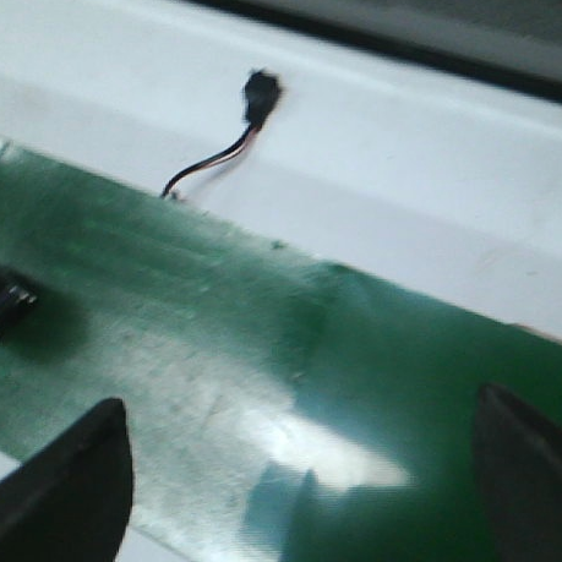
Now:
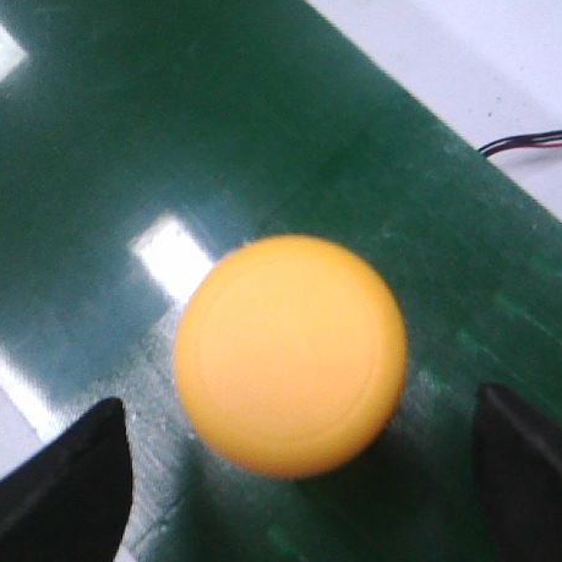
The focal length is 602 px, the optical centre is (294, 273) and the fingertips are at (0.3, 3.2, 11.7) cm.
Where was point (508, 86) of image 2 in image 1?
[167, 134]
